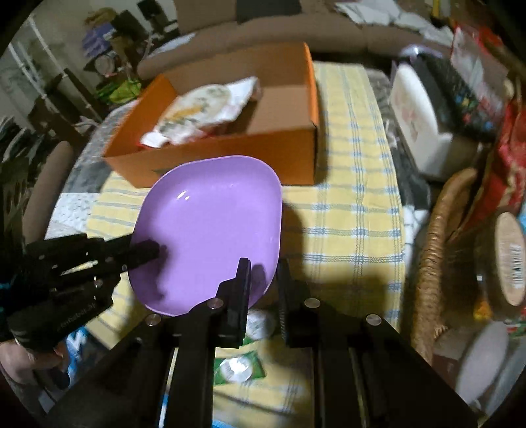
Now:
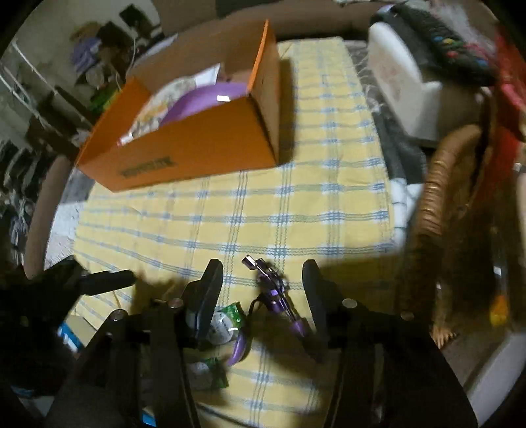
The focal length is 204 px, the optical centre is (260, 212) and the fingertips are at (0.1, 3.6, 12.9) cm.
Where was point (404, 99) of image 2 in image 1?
[420, 141]
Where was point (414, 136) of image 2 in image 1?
[424, 172]
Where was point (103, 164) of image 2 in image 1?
[133, 161]
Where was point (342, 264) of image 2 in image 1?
[366, 270]
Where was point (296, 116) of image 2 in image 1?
[328, 142]
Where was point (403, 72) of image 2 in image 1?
[423, 119]
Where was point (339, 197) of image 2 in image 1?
[364, 216]
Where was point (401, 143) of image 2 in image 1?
[412, 176]
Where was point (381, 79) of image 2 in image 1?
[400, 118]
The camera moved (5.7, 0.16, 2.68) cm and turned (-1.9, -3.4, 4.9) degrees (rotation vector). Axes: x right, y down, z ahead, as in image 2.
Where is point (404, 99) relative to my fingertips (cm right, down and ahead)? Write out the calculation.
Match in image 1: (420, 141)
Lens distortion: too large to triangulate
Depth ~ 14.0 cm
Right of the camera ~ 14.2 cm
Down from the camera ~ -11.2 cm
From the fingertips = (right, down, depth) - fingertips = (14.2, -11.2, 14.0) - (0.1, 3.6, 12.9) = (14.1, -14.8, 1.1) cm
If I closed now, would that point be between the fingertips? no
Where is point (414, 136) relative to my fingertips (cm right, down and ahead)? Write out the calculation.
Match in image 1: (424, 172)
Lens distortion: too large to triangulate
Depth ~ 15.2 cm
Right of the camera ~ 15.6 cm
Down from the camera ~ -7.7 cm
From the fingertips = (right, down, depth) - fingertips = (15.6, -7.7, 15.2) - (0.1, 3.6, 12.9) = (15.5, -11.3, 2.3) cm
If I closed now, would that point be between the fingertips? no
